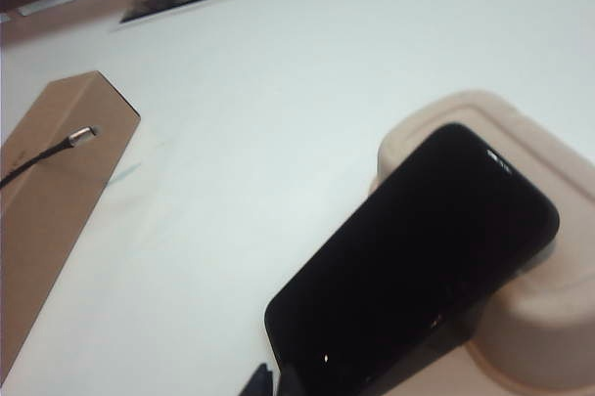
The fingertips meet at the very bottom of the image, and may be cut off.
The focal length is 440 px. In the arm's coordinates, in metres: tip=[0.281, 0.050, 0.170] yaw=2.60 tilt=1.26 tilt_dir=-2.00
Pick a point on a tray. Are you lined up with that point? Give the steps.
Tray: at (577, 300)
Spot straight below the gripper: below the image
Gap right in the image ≈ 0.086 m
Gap up in the image ≈ 0.057 m
Image right, in the arm's axes = (cos(yaw), sin(yaw)) = (cos(2.60), sin(2.60)) = (-0.857, 0.516)
Image up, in the arm's axes = (-sin(yaw), cos(yaw)) = (-0.516, -0.857)
Move = gap right × image right + gap up × image up = 0.086 × (-0.857, 0.516) + 0.057 × (-0.516, -0.857) = (-0.103, -0.004) m
Goal = tip + move = (0.281, 0.050) + (-0.103, -0.004) = (0.178, 0.046) m
Distance to move = √((-0.103)² + (-0.004)²) = 0.103 m
Lined up (within 0.02 m)? 0.103 ≥ 0.02, so no
